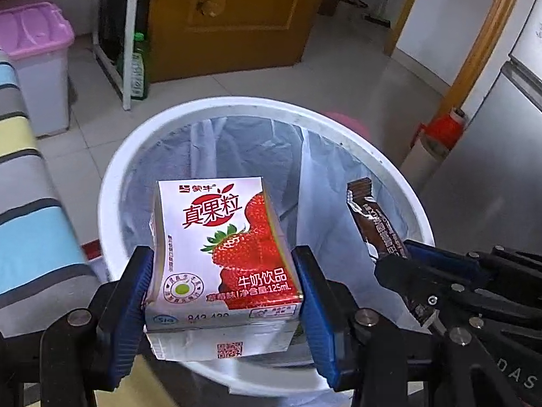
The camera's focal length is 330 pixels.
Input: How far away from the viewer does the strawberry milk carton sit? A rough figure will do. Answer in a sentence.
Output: Its depth is about 4 inches.
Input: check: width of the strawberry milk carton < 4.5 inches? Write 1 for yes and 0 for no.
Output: 1
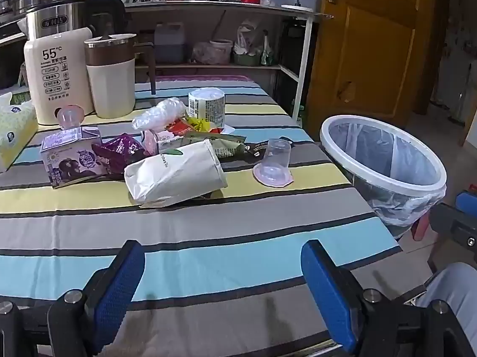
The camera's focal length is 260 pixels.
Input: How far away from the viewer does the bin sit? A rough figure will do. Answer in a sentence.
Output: Its depth is about 16 inches.
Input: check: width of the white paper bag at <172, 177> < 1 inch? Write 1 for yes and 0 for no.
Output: 0
